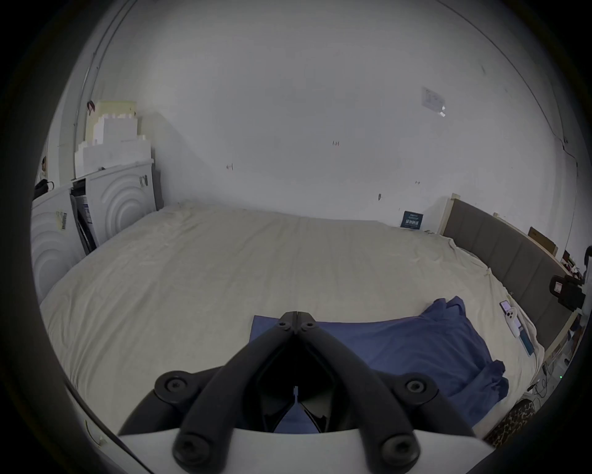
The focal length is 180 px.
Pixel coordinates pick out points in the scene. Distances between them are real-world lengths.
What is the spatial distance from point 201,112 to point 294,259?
1128 millimetres

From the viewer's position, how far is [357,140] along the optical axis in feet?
2.974

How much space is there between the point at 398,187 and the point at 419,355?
1.026 meters

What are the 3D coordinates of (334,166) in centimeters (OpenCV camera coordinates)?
(22.9, -42.8, 98.6)

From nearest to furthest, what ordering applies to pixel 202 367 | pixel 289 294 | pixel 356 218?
pixel 202 367 < pixel 289 294 < pixel 356 218

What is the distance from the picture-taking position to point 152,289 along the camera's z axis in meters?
0.370

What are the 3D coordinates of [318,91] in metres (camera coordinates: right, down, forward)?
(0.132, -0.861, 0.787)

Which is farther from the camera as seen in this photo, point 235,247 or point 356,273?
point 235,247

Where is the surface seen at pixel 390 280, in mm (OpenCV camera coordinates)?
(323, 145, 534)

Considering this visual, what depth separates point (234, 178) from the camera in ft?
3.434

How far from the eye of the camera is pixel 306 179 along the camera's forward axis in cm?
102.9

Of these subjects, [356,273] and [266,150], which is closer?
[356,273]

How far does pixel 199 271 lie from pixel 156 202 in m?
1.143

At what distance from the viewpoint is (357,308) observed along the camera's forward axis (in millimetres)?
421

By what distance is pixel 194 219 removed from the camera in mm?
817

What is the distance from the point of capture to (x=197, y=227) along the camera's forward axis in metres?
0.741

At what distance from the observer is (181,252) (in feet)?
1.788

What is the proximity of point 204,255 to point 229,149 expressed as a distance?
75.1 centimetres

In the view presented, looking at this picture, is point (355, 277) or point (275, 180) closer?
point (355, 277)

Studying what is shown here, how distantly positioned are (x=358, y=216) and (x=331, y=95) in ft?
2.603

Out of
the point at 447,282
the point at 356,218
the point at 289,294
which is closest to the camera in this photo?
the point at 289,294

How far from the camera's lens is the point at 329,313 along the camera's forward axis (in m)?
0.398

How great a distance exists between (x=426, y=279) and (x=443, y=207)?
88.1 cm
